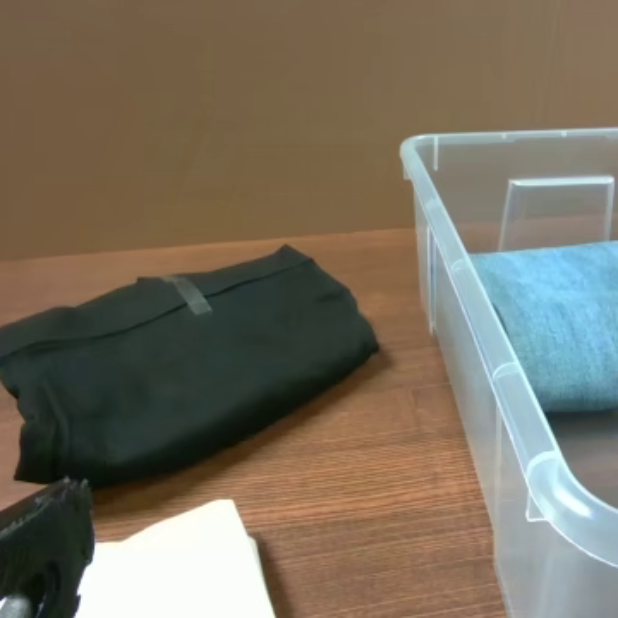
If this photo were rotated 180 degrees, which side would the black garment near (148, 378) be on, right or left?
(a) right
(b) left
a

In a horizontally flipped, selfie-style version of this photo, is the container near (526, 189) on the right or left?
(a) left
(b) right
a

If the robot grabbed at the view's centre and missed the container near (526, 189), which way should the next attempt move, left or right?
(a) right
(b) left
a

